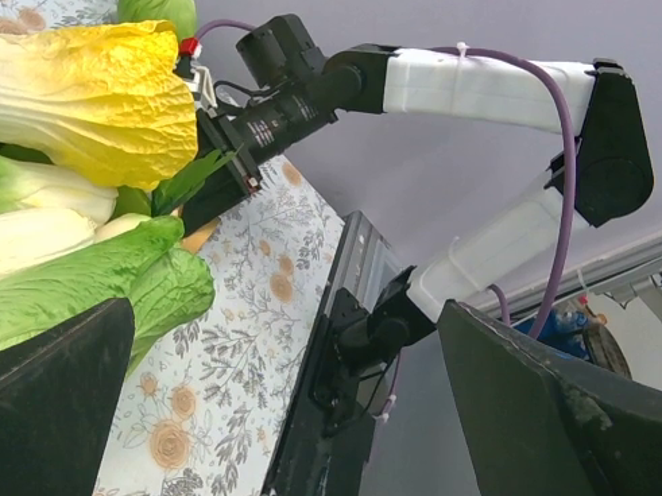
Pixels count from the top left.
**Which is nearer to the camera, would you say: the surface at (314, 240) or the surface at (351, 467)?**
surface at (351, 467)

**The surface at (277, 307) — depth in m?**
0.640

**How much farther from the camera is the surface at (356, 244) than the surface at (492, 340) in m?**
0.742

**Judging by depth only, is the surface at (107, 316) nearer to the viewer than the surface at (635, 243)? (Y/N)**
Y

